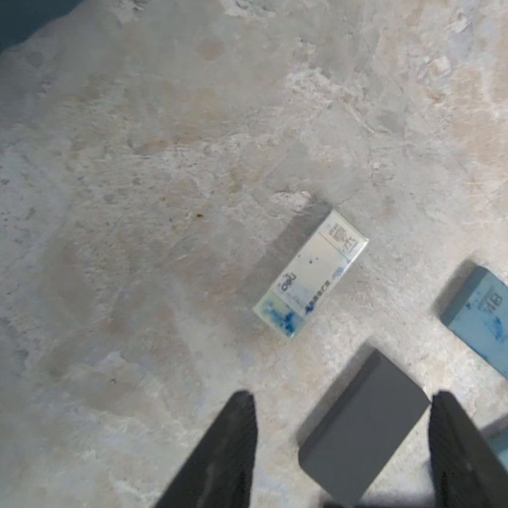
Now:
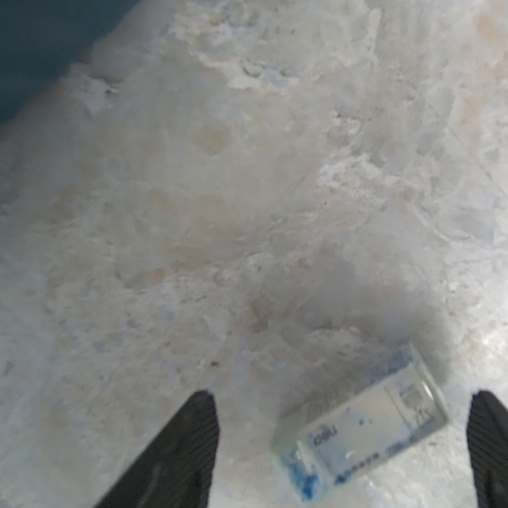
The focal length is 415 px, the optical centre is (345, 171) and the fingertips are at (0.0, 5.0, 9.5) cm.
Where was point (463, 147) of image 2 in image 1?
[385, 69]
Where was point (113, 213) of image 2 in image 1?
[130, 97]
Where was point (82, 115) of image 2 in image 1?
[114, 23]
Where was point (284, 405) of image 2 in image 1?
[250, 249]
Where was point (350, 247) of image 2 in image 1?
[305, 133]
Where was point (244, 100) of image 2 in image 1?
[235, 23]
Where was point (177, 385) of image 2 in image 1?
[168, 231]
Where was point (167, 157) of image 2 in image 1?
[175, 59]
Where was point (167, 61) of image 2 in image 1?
out of view
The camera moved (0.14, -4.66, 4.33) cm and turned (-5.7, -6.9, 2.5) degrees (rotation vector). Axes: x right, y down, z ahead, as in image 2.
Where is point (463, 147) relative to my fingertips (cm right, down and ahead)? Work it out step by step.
In image 1: (385, 69)
Lens distortion: small
With the camera's turn undone = (385, 69) rotated by (5.7, 6.9, -2.5) degrees = (433, 19)
Parallax in y = 19 - 147 = -128 px
Pixels from centre = 19 - 171 = -152 px
Depth = (focal length * move down - pixels from centre * move ahead) / parallax = (415 * (-4.66) - (-152) * 4.33) / (-128) = (-1933.9 - (-658.16)) / (-128) = -1275.74 / (-128) = 10.0 cm
Right of the camera = (x - centre x) * depth / focal length = (463 - 345) * 10.0 / 415 = 2.8 cm
Down from the camera = (y - centre y) * depth / focal length = (147 - 171) * 10.0 / 415 = -0.6 cm
From the fingertips = (right, down, depth) - fingertips = (2.8, -0.6, 10.0) - (0.0, 5.0, 9.5) = (2.8, -5.6, 0.5) cm
Between the fingers? no
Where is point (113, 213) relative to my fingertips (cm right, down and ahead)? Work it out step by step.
In image 1: (130, 97)
Lens distortion: small
With the camera's turn undone = (130, 97) rotated by (5.7, 6.9, -2.5) degrees = (182, 67)
Parallax in y = 67 - 213 = -146 px
Pixels from centre = 67 - 171 = -104 px
Depth = (focal length * move down - pixels from centre * move ahead) / parallax = (415 * (-4.66) - (-104) * 4.33) / (-146) = (-1933.9 - (-450.32)) / (-146) = -1483.58 / (-146) = 10.2 cm
Right of the camera = (x - centre x) * depth / focal length = (113 - 345) * 10.2 / 415 = -5.7 cm
Down from the camera = (y - centre y) * depth / focal length = (213 - 171) * 10.2 / 415 = 1.0 cm
From the fingertips = (right, down, depth) - fingertips = (-5.7, 1.0, 10.2) - (0.0, 5.0, 9.5) = (-5.7, -4.0, 0.7) cm
Between the fingers? no
